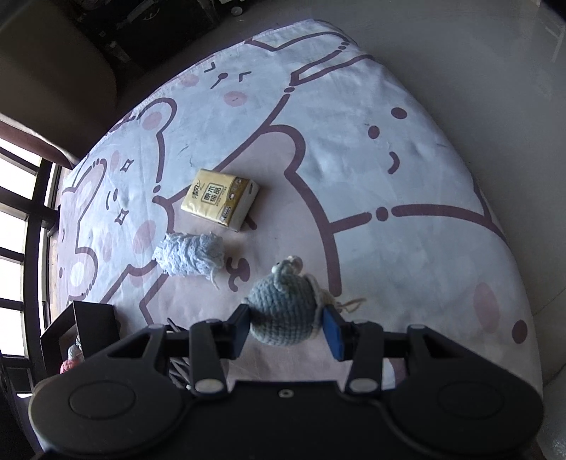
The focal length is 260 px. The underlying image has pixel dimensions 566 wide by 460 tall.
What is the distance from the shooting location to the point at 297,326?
129 mm

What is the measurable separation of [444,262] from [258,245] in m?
0.180

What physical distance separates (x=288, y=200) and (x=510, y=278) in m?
0.243

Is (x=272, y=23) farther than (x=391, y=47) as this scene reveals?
Yes

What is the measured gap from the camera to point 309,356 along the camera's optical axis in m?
0.222

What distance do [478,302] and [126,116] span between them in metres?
0.638

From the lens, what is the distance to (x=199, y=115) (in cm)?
34.6

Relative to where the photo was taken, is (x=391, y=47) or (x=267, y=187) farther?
(x=391, y=47)

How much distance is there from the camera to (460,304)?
19.5 centimetres

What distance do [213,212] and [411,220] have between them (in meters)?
0.193

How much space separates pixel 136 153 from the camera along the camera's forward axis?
1.229ft

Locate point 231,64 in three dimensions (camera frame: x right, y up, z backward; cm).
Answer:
(-9.7, 30.6, -35.9)

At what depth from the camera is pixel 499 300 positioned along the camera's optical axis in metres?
0.184

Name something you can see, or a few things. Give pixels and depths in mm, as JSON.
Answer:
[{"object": "blue-grey crocheted toy", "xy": [283, 311], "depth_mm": 128}]

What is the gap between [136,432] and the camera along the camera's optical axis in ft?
0.118

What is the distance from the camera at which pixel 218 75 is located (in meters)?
0.362

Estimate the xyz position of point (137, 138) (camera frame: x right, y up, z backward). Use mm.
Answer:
(-271, 192, -385)

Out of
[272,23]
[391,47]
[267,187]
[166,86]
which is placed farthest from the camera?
[272,23]
